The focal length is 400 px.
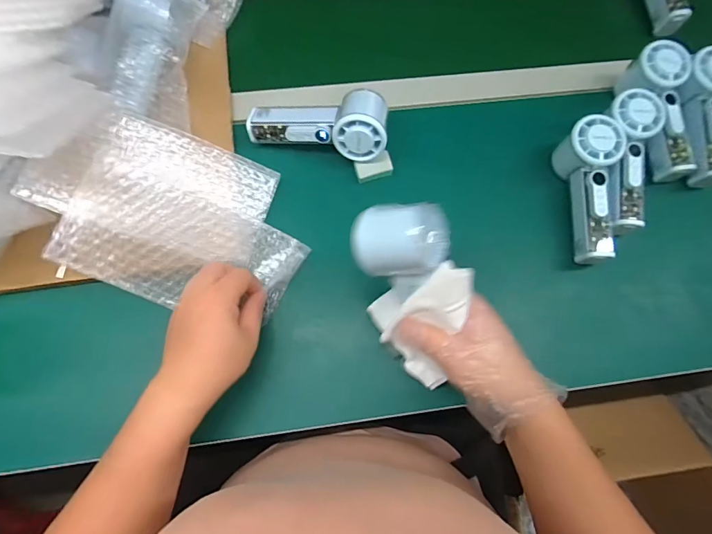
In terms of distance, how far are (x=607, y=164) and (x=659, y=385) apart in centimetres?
69.1

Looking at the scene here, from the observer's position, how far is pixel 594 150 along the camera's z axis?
0.40 metres

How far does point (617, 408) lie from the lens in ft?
3.11

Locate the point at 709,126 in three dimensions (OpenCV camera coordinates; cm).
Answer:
(41.4, -15.6, 41.3)

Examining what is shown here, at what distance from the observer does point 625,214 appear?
406 mm

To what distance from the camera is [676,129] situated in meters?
0.41

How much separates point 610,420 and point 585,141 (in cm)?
90.2

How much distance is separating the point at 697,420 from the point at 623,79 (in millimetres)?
702

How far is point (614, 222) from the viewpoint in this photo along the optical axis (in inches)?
15.92

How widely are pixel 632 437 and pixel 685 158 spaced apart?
2.612ft

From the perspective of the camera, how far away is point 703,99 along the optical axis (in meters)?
0.42

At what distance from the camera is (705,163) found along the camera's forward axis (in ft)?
1.34

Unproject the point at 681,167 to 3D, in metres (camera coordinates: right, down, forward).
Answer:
(0.385, -0.112, 0.419)

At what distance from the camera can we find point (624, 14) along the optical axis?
0.55 meters

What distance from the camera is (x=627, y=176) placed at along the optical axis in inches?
15.92

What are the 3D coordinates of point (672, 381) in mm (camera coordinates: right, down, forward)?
(700, 239, 782)

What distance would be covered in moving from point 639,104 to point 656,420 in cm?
77.1
